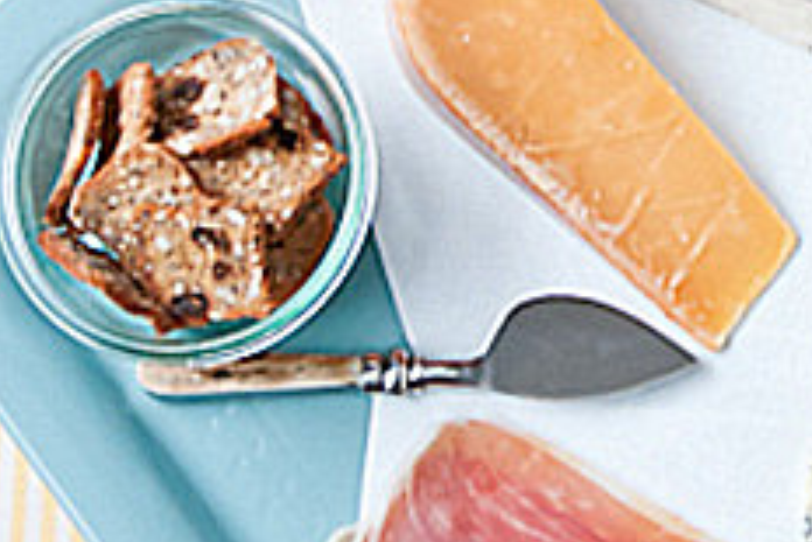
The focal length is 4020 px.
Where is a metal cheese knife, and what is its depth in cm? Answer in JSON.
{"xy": [505, 365], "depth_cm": 117.2}
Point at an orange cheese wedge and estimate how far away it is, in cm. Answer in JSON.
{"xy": [575, 103], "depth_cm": 118.5}
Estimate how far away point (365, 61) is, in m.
1.200
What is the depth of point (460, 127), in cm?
119.5
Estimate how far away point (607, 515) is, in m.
1.170
